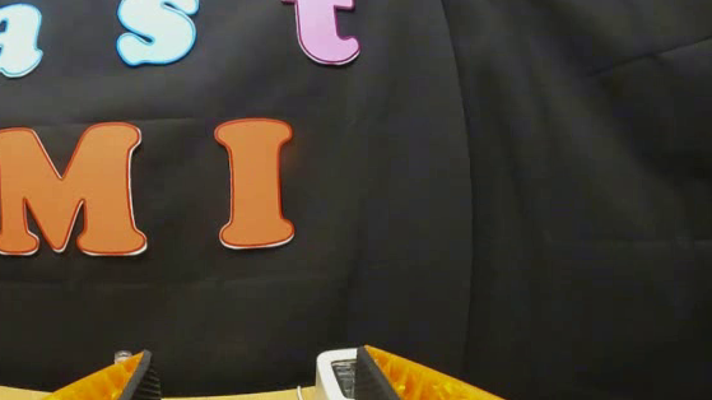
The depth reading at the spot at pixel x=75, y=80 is 762 millimeters.
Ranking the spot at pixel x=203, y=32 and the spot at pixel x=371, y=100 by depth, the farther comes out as the spot at pixel x=371, y=100.
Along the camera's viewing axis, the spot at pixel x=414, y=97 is 1132 millimeters out.
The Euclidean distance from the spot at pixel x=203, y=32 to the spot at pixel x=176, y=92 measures 205 millimeters.
